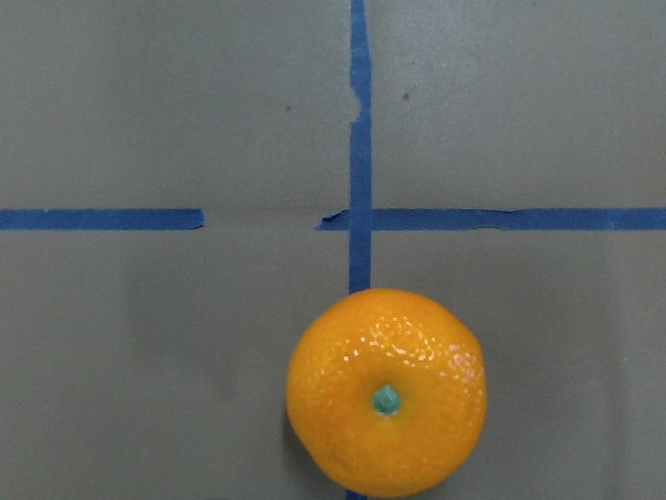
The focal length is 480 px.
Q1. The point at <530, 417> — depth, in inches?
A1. 8.3 inches

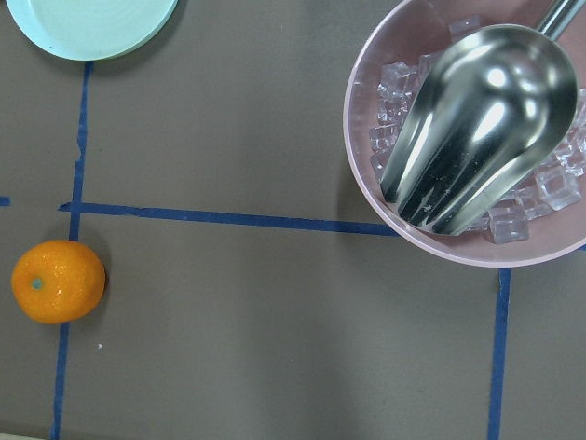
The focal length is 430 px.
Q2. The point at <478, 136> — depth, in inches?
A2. 11.7 inches

